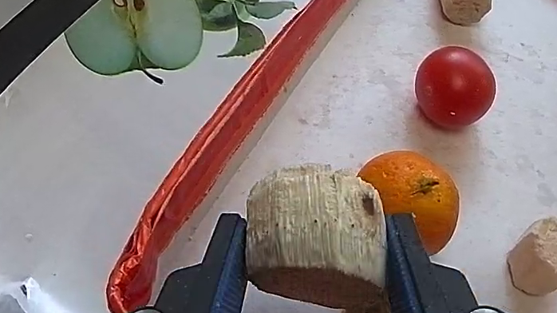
- Which direction, right or left as seen by the camera, moves the beige chunk at (314, 219) horizontally farther from the green fruit at (145, 21)?
- right
- Suppose someone pokes the green fruit at (145, 21) so it slides right in the picture; does it go away from the centre or toward the centre of the frame?
- toward the centre
- If the green fruit at (145, 21) and the beige chunk at (314, 219) swapped places, would the green fruit at (145, 21) end up closer to the camera than it is now?
- yes
